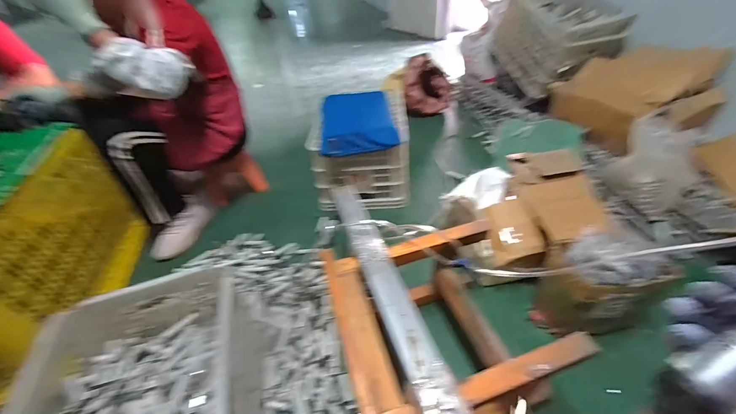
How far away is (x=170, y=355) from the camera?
2.180ft

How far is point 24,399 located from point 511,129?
1.642 meters

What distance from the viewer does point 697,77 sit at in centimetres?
107.0

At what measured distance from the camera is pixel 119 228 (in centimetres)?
113.4

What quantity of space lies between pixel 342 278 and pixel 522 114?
1447 mm

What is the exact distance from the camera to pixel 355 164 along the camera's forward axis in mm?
1148

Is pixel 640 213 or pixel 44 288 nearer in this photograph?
pixel 44 288

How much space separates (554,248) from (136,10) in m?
1.345

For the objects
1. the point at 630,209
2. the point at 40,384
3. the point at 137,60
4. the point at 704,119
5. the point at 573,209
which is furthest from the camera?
the point at 704,119

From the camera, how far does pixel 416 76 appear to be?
1.688 m

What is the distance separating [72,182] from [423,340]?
1.176 m

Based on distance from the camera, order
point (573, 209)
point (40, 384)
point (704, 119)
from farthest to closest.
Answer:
point (704, 119)
point (573, 209)
point (40, 384)

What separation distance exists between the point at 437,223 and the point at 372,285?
0.549 m

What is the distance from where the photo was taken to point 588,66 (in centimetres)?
130.2

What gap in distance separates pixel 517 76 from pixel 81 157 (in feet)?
6.484

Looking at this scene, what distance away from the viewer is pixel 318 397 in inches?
27.58

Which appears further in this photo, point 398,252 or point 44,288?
point 44,288

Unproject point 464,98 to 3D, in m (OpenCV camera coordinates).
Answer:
(0.609, -0.681, 1.958)

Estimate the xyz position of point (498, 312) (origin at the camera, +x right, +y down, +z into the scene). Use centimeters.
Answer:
(36.5, 29.5, 86.9)

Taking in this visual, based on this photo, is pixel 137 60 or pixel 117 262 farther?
pixel 117 262

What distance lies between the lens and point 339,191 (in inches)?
33.72

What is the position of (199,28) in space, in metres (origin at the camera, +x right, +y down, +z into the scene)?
(-0.580, -0.613, 1.071)

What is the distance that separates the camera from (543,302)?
0.853 m
